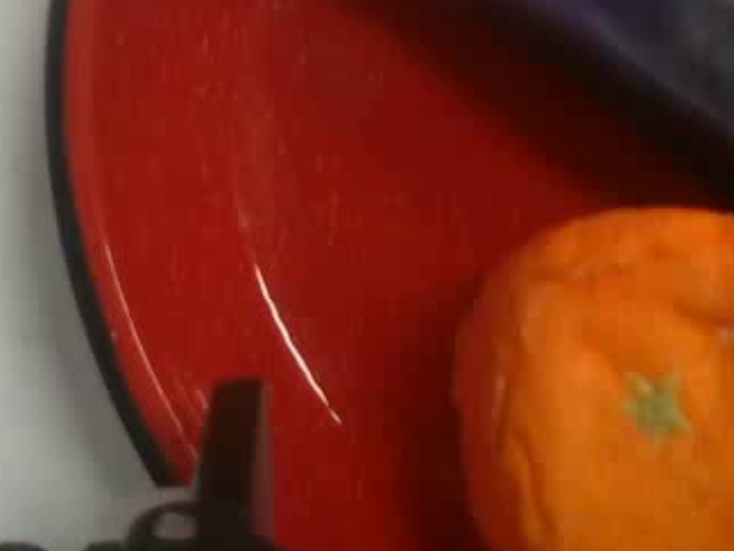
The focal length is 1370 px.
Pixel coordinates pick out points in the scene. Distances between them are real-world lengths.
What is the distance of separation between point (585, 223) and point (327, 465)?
62mm

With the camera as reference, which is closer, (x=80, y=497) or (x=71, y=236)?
(x=71, y=236)

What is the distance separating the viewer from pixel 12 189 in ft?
0.81

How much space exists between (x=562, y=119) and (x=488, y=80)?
0.050ft

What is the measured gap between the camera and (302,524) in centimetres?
21.8

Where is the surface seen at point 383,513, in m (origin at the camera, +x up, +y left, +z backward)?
(-0.039, -0.003, -0.229)

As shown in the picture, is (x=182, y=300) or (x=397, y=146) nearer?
(x=182, y=300)

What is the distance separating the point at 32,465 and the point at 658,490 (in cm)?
10.9

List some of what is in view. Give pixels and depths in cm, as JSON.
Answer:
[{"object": "orange", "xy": [646, 402], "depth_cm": 19.2}]

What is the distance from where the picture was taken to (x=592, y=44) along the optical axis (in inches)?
8.63

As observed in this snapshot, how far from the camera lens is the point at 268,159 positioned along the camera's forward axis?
243mm

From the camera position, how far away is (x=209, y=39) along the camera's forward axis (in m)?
0.24

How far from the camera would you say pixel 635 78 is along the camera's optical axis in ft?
0.72

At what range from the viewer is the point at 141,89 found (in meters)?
0.23

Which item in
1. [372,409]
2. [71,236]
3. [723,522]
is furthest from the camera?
[372,409]

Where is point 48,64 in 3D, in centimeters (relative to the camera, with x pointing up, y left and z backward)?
(3.4, 5.1, -21.7)

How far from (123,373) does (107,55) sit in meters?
0.05

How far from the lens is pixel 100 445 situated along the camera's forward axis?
0.24 meters
